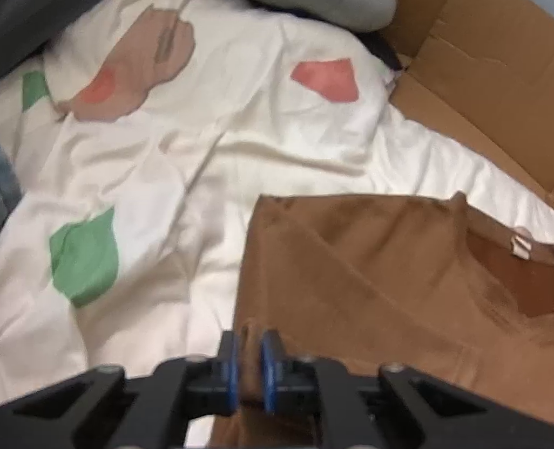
| depth of the surface at (5,193) | 20.1 cm |
| farther from viewpoint the white patterned bedsheet @ (153,168) vs the surface at (27,308) | The white patterned bedsheet @ (153,168) |
| farther of the surface at (203,367) and the brown T-shirt @ (402,297) | The brown T-shirt @ (402,297) |
| real distance the brown T-shirt @ (402,297) to the white patterned bedsheet @ (153,168) | 19.9 cm |
| the surface at (411,73) camera depth | 59.8 cm |
| distance camera to the surface at (405,215) | 31.3 cm |
